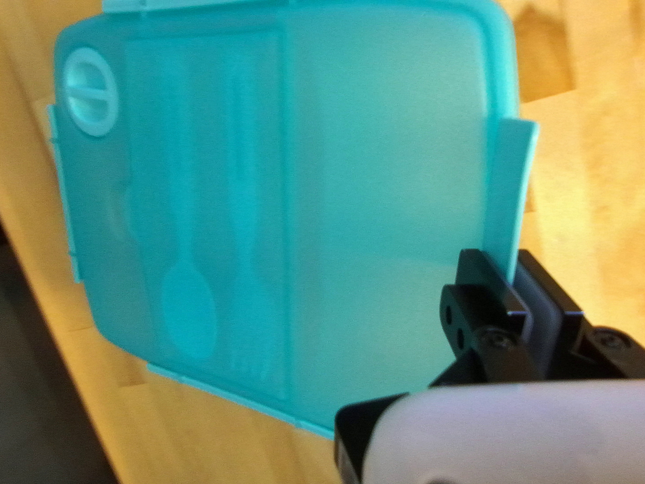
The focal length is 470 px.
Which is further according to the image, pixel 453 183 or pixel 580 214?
pixel 580 214

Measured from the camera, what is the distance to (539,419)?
7.5 cm

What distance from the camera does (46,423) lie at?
0.524 meters

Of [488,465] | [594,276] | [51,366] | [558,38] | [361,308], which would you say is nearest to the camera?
[488,465]

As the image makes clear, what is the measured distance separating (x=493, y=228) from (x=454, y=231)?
14mm

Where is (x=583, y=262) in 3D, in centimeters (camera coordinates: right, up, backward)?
(15.1, -1.2, -27.8)

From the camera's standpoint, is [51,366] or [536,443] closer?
[536,443]

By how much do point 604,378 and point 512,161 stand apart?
0.217ft

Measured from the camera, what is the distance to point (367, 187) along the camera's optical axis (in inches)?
6.86

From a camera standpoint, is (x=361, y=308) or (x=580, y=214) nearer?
(x=361, y=308)

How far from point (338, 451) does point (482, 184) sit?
0.100 m

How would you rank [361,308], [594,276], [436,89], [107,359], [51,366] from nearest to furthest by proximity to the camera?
1. [436,89]
2. [361,308]
3. [594,276]
4. [107,359]
5. [51,366]

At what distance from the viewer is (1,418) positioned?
1.590ft

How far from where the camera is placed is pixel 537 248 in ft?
0.924

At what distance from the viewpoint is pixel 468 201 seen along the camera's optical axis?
0.526 feet

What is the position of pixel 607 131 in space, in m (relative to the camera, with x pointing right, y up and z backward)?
(0.151, 0.058, -0.256)

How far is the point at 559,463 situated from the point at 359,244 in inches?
4.65

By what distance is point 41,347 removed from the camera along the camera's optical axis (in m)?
0.537

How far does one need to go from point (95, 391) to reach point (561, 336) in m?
0.386

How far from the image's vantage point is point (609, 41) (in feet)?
0.801

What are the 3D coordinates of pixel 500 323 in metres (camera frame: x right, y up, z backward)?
(0.045, -0.021, -0.121)

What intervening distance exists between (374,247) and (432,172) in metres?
0.035

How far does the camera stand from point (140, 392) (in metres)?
0.382
